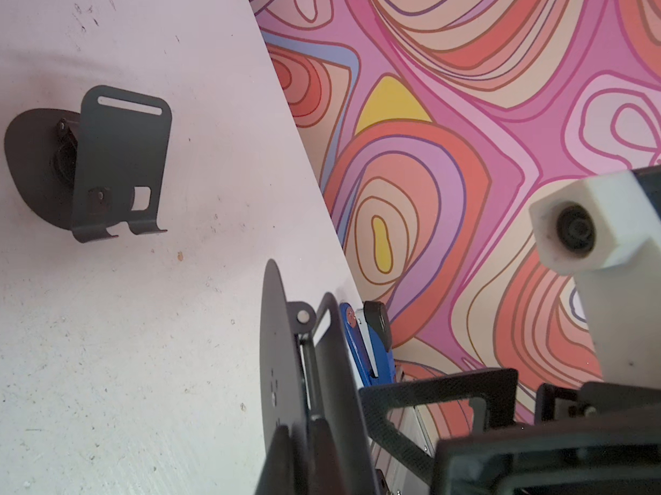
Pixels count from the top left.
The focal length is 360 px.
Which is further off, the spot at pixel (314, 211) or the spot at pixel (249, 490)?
the spot at pixel (314, 211)

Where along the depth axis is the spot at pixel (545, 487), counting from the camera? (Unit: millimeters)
95 millimeters

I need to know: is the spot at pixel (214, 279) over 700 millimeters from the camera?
no

